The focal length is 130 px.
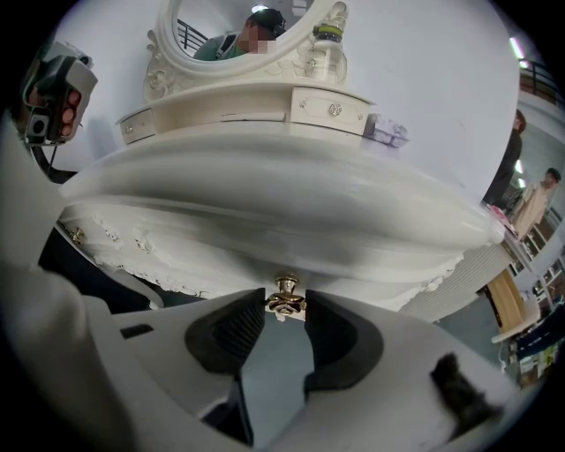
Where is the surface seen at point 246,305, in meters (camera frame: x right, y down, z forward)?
(-0.025, 0.053, 0.081)

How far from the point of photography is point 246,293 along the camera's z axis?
0.308 ft

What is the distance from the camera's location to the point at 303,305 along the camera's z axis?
0.100 metres

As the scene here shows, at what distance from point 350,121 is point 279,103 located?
0.177 metres

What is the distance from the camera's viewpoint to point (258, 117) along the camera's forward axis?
0.290 metres

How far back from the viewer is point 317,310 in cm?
8.9

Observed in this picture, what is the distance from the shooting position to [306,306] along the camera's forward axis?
101 mm

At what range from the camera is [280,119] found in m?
0.292

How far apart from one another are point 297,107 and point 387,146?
22.3cm

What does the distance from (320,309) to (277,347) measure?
622 mm

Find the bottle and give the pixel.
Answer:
(327, 42)

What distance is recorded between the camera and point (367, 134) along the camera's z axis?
9.71 inches

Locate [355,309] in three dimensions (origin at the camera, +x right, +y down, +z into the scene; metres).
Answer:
(0.044, 0.051, 0.069)

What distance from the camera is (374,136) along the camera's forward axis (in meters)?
0.236

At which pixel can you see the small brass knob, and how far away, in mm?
[284, 299], 100 mm
